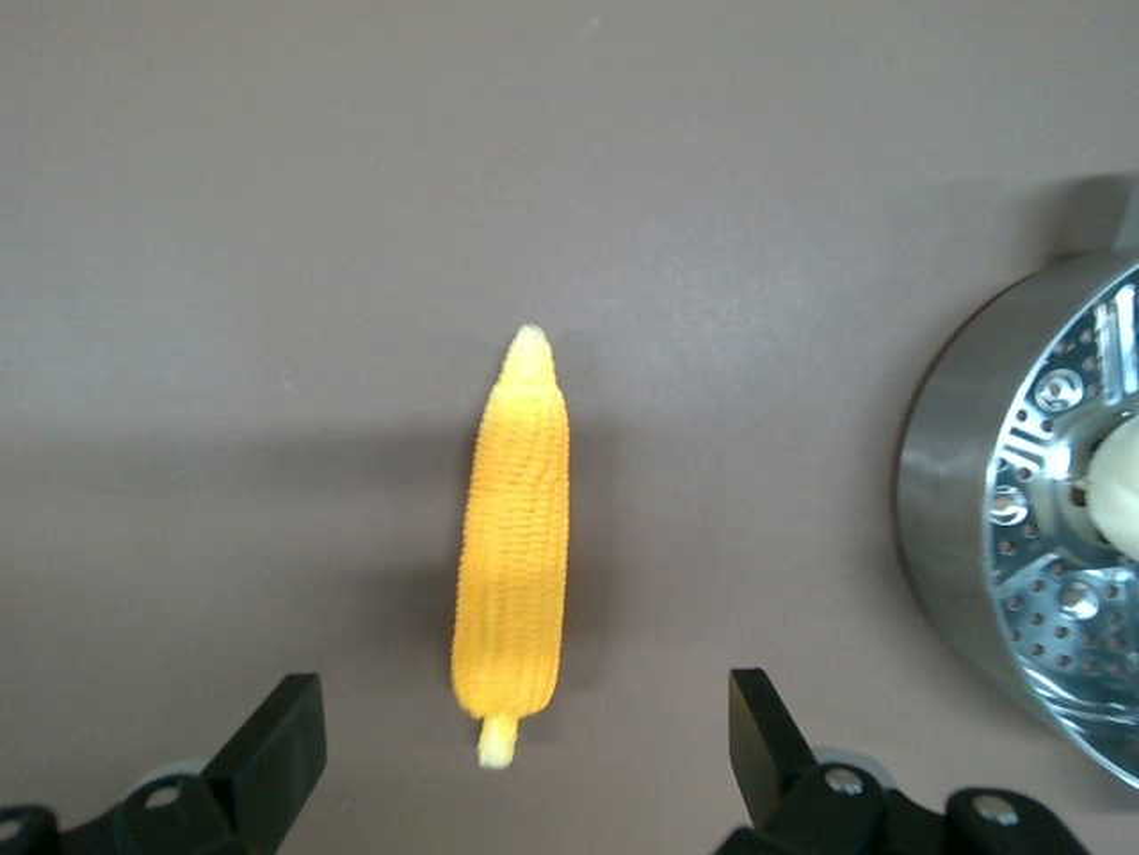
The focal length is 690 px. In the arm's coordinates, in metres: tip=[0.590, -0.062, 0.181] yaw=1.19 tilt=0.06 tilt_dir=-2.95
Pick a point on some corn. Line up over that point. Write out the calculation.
Corn: at (513, 544)
Where the gripper would land: (558, 543)
Offset right in the image ≈ -0.020 m
Offset up in the image ≈ 0.001 m
Image right, in the arm's axes = (cos(yaw), sin(yaw)) = (cos(1.19), sin(1.19)) = (0.372, 0.928)
Image up, in the arm's axes = (-sin(yaw), cos(yaw)) = (-0.928, 0.372)
Move = offset right × image right + offset up × image up = -0.020 × (0.372, 0.928) + 0.001 × (-0.928, 0.372) = (-0.008, -0.018) m
New position = tip + move = (0.590, -0.062) + (-0.008, -0.018) = (0.582, -0.080) m
Distance to move = √((-0.008)² + (-0.018)²) = 0.01970 m
Already lined up (within 0.02 m)? 0.01970 < 0.02, so yes
